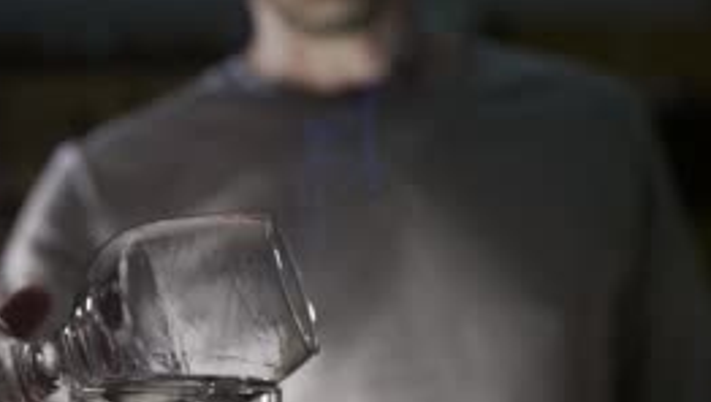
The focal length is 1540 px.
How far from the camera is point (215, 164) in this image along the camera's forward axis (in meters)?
1.44

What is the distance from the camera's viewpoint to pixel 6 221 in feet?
15.7

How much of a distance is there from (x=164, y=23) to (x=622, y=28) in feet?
4.94

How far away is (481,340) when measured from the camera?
53.8 inches

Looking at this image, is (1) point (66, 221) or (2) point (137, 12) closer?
(1) point (66, 221)

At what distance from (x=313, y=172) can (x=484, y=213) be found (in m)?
0.16

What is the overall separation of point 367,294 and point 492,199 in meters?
0.15

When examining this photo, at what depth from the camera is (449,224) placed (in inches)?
55.5

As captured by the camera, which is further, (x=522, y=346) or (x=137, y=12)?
(x=137, y=12)

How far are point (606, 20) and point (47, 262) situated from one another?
12.3 ft

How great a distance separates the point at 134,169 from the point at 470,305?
13.3 inches

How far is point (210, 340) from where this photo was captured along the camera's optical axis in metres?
0.70

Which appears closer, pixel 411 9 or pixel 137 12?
pixel 411 9

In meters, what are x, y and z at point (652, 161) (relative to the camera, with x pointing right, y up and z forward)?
(0.28, 0.04, 1.51)

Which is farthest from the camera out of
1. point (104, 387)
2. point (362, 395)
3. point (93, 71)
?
point (93, 71)

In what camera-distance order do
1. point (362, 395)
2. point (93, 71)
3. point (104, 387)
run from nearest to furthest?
point (104, 387) < point (362, 395) < point (93, 71)

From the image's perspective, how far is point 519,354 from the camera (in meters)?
1.36

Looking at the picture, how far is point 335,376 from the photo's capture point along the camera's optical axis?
1.33 metres

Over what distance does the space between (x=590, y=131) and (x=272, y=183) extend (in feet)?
1.02

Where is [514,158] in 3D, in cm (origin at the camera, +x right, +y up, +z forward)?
(15, 4, 147)

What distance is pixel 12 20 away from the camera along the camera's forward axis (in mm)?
5075

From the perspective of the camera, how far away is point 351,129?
4.77ft

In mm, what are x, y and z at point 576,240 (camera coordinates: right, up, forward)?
(201, -37, 1444)
